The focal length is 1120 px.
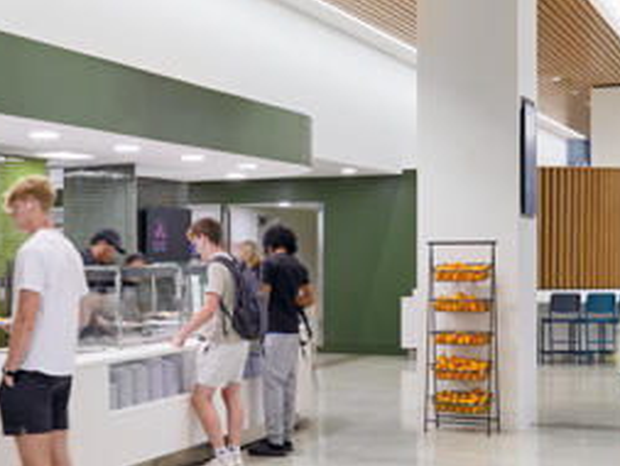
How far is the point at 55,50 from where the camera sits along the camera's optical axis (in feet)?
22.2

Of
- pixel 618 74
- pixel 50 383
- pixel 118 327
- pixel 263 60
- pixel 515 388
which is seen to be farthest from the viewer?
pixel 618 74

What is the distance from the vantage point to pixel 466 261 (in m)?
9.31

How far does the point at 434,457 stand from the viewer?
791 centimetres

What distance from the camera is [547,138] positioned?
23492mm

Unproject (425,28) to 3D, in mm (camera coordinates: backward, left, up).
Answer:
(-9438, -916, 1671)

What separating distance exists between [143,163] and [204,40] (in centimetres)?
123

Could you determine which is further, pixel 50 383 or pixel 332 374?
pixel 332 374

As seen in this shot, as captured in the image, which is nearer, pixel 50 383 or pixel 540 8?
pixel 50 383

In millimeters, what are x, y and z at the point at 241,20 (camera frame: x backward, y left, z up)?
(-10878, 673, 2049)

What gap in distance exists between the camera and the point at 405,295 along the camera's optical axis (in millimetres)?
15563

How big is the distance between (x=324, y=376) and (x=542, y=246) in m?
2.93

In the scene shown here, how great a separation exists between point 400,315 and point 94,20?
8100 millimetres

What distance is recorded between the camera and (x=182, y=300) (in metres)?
7.64

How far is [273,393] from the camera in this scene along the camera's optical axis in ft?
25.8

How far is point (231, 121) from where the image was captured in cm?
926

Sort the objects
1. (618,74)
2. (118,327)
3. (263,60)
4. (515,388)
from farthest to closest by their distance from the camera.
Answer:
1. (618,74)
2. (263,60)
3. (515,388)
4. (118,327)

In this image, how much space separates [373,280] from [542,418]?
5.79 m

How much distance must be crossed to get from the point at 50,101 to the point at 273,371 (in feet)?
8.28

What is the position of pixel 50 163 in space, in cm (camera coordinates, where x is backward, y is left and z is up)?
(-1041, 246, 67)

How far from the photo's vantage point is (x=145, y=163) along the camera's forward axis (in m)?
10.1

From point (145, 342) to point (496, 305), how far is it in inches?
129

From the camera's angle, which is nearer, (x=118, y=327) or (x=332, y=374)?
(x=118, y=327)
